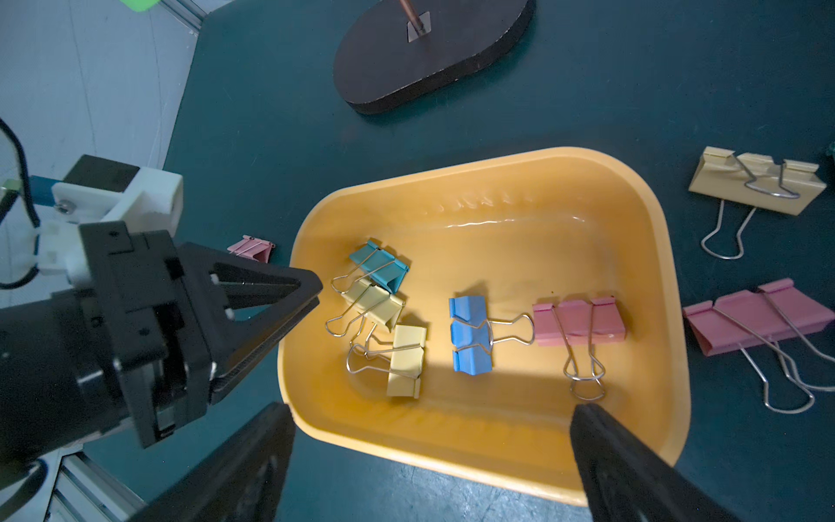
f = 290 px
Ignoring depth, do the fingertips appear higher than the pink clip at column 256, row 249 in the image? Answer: no
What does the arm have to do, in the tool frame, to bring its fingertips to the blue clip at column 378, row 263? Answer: left: 1.7 inches, down: 1.5 inches and forward: 6.8 inches
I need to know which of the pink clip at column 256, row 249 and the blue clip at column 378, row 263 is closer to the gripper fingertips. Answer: blue clip
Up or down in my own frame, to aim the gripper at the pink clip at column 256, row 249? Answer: down
